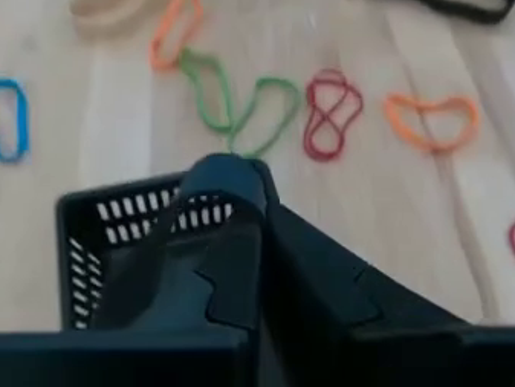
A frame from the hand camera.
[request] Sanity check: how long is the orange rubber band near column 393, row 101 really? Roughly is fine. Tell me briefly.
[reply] 0.06 m.
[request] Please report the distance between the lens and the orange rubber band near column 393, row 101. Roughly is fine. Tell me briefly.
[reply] It's about 0.34 m away.
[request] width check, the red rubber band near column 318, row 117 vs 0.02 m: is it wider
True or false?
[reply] True
